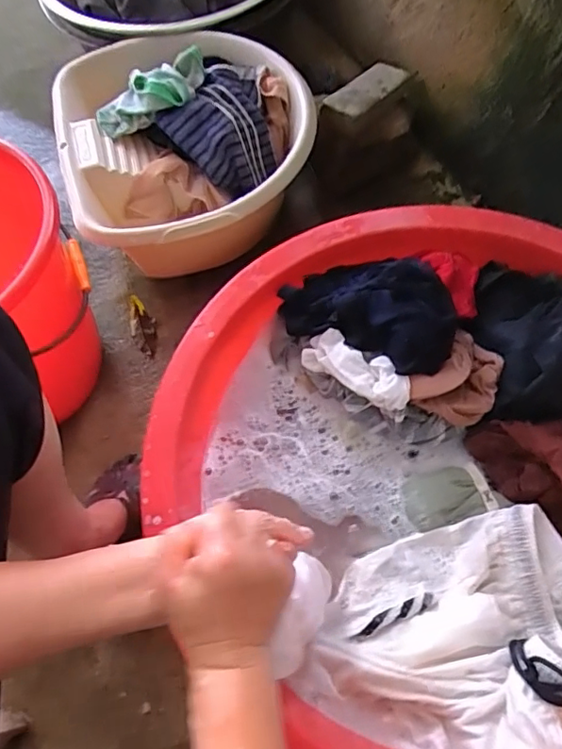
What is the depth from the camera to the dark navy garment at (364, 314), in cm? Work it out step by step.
Opposite edges: (278, 314), (457, 314)
Physical size across the view ≈ 23.2 cm
Size in pixels = 457 - 278 = 179 px
Focal length ≈ 540 px
Depth = focal length · physical size / size in pixels = 540 · 23.2 / 179 = 70.0 cm
